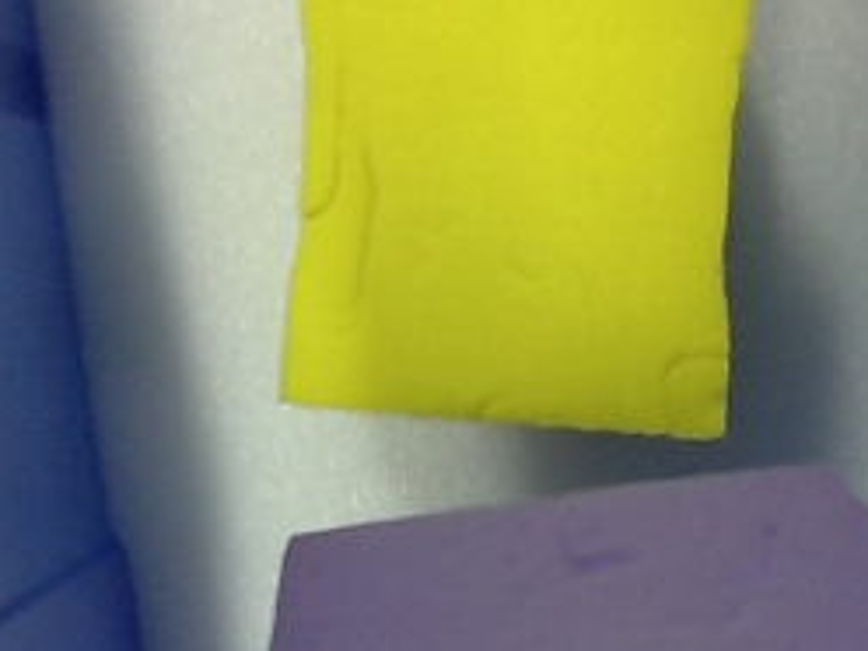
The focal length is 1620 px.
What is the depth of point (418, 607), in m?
0.146
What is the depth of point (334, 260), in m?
0.209
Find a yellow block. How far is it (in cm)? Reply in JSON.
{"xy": [523, 103], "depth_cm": 20.5}
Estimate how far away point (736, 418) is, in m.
0.270
